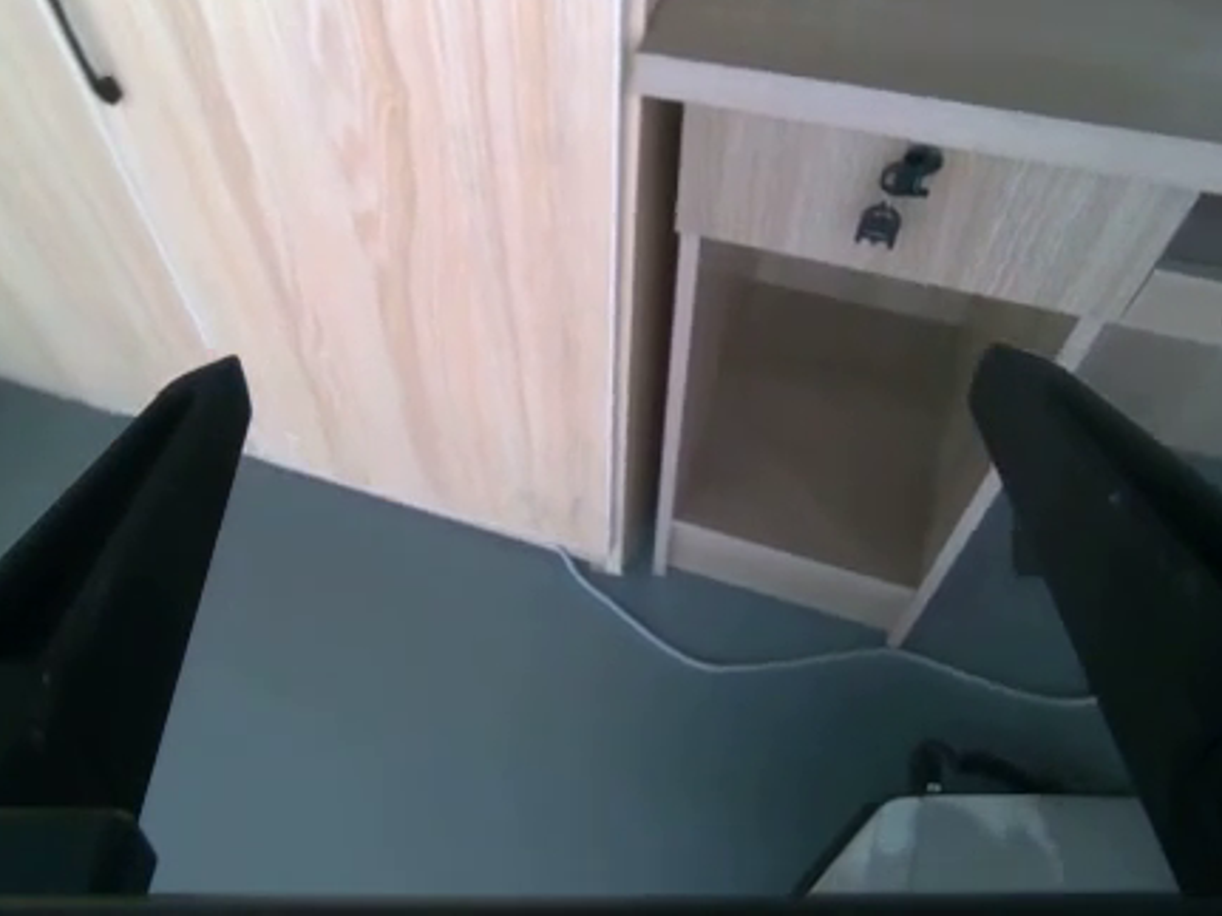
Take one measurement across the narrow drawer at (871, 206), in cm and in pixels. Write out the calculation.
True size ~ 29.9 cm
Endpoints: (681, 173), (1158, 256)
Size in pixels = sqrt((1158 - 681)**2 + (256 - 173)**2) = 484 px
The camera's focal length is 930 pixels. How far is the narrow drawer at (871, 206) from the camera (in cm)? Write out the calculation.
Distance = focal length * true size / size in pixels = 930 * 29.9 / 484 = 57.5 cm
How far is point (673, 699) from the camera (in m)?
1.025
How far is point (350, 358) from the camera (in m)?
0.880
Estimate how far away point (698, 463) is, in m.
1.065
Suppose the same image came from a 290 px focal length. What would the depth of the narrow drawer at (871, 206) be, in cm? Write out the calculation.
Distance = focal length * true size / size in pixels = 290 * 29.9 / 484 = 17.9 cm
